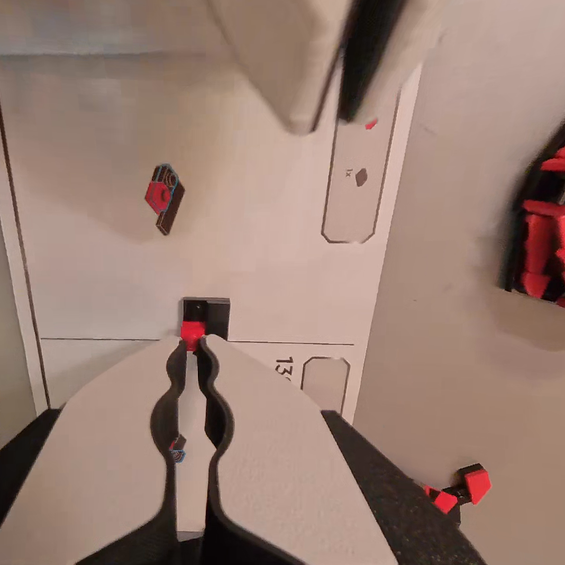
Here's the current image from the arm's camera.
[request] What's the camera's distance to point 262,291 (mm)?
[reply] 152 mm
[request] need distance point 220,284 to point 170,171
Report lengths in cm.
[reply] 3.9 cm
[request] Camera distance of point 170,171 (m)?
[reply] 0.139 m
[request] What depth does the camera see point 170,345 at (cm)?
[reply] 11.4 cm
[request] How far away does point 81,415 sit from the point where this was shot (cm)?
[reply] 8.2 cm
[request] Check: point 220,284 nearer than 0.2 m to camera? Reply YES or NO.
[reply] YES
